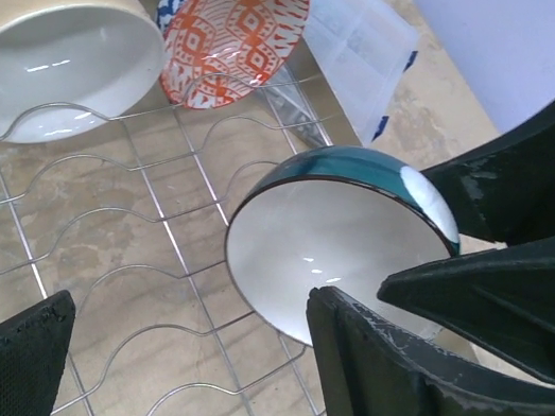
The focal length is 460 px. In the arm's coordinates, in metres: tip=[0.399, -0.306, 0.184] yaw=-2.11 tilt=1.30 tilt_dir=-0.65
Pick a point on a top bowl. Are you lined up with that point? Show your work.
Top bowl: pixel (55, 40)
Going straight down, the gripper lands at: (108, 366)
Gap right in the picture ≈ -0.064 m
Gap up in the picture ≈ 0.162 m
Picture right, in the arm's axes = (cos(yaw), sin(yaw)) = (cos(-2.11), sin(-2.11)) = (-0.513, -0.858)
Picture up, in the arm's axes = (-sin(yaw), cos(yaw)) = (0.858, -0.513)
Move = gap right × picture right + gap up × picture up = -0.064 × (-0.513, -0.858) + 0.162 × (0.858, -0.513) = (0.172, -0.028) m
Goal = tip + move = (0.399, -0.306) + (0.172, -0.028) = (0.571, -0.334) m
Distance to move = √(0.172² + (-0.028)²) = 0.174 m
Lined up (within 0.02 m)? 0.174 ≥ 0.02, so no
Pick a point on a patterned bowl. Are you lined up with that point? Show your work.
Patterned bowl: pixel (233, 6)
Going straight down, the gripper lands at: (108, 366)
Gap right in the picture ≈ 0.049 m
Gap up in the picture ≈ 0.247 m
Picture right, in the arm's axes = (cos(yaw), sin(yaw)) = (cos(-2.11), sin(-2.11)) = (-0.513, -0.858)
Picture up, in the arm's axes = (-sin(yaw), cos(yaw)) = (0.858, -0.513)
Move = gap right × picture right + gap up × picture up = 0.049 × (-0.513, -0.858) + 0.247 × (0.858, -0.513) = (0.187, -0.169) m
Goal = tip + move = (0.399, -0.306) + (0.187, -0.169) = (0.586, -0.475) m
Distance to move = √(0.187² + (-0.169)²) = 0.252 m
Lined up (within 0.02 m)? 0.252 ≥ 0.02, so no
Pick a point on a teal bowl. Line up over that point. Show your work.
Teal bowl: pixel (343, 219)
Going straight down, the gripper lands at: (108, 366)
Gap right in the picture ≈ 0.077 m
Gap up in the picture ≈ 0.051 m
Picture right, in the arm's axes = (cos(yaw), sin(yaw)) = (cos(-2.11), sin(-2.11)) = (-0.513, -0.858)
Picture up, in the arm's axes = (-sin(yaw), cos(yaw)) = (0.858, -0.513)
Move = gap right × picture right + gap up × picture up = 0.077 × (-0.513, -0.858) + 0.051 × (0.858, -0.513) = (0.004, -0.092) m
Goal = tip + move = (0.399, -0.306) + (0.004, -0.092) = (0.403, -0.398) m
Distance to move = √(0.004² + (-0.092)²) = 0.092 m
Already lined up (within 0.02 m)? 0.092 ≥ 0.02, so no
